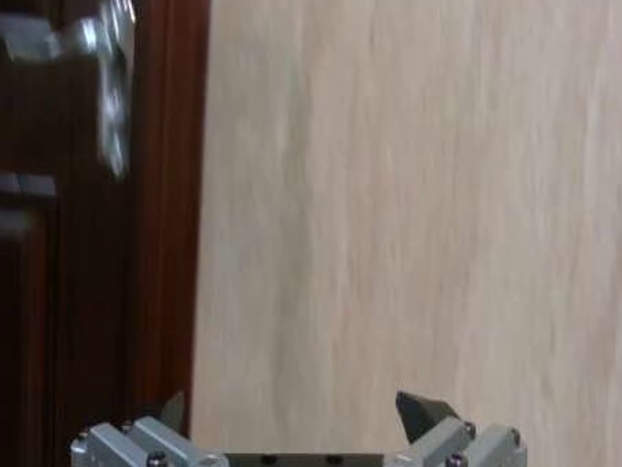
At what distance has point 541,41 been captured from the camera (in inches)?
17.45

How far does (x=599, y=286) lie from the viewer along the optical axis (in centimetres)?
46.6

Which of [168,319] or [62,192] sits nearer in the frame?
[168,319]

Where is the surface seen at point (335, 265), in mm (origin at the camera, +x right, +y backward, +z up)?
(23, -439, -24)

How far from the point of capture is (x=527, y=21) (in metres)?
0.441

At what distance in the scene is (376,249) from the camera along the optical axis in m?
0.442

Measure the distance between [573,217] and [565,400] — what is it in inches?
5.48

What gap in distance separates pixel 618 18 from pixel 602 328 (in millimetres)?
223

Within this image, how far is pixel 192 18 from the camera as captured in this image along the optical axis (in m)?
0.392

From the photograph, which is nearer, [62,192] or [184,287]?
[184,287]

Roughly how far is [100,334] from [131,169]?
0.157 metres

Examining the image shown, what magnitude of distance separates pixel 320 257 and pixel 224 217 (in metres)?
0.098

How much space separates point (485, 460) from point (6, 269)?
0.561 m

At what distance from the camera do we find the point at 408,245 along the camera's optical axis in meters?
0.445

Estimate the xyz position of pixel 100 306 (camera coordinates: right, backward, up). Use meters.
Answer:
(-0.256, -0.518, -0.067)

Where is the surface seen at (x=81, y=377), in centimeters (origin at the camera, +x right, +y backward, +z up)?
(-28.5, -52.2, -13.3)

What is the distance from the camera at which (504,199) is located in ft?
1.479

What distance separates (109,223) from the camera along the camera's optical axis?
0.511 metres

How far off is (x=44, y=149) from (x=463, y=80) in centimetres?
46.2

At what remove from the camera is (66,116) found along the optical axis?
0.499 metres
